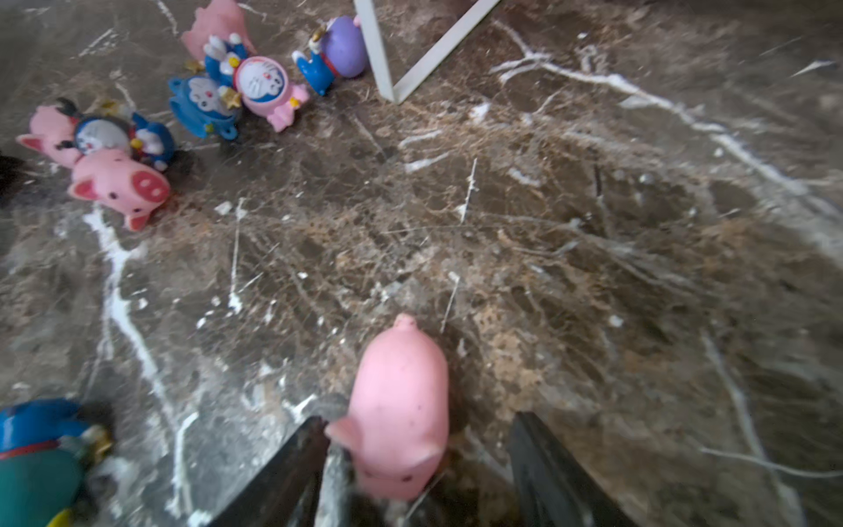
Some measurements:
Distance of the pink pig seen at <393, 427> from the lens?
8.4cm
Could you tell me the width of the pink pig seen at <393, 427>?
3.2cm
